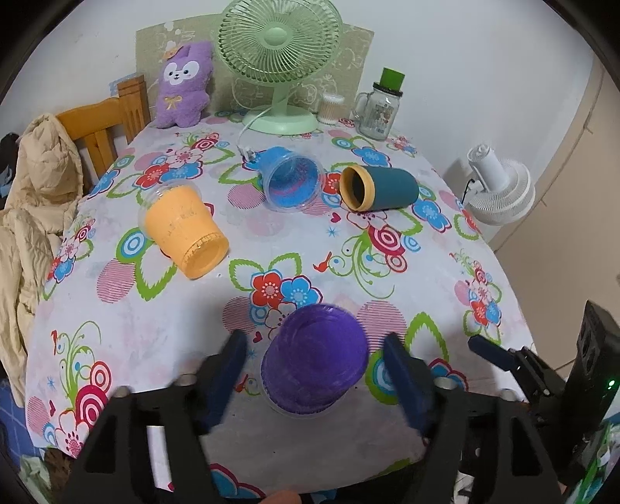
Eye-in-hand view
> i need the depth for the table at [163, 341]
0.178 metres
> Give a pixel on a teal cup, and its distance along the optical axis in meters.
[382, 188], 0.288 metres
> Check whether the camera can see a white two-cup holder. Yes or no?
no
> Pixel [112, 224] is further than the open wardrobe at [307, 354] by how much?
not visible
> Locate the purple cup with one point.
[316, 359]
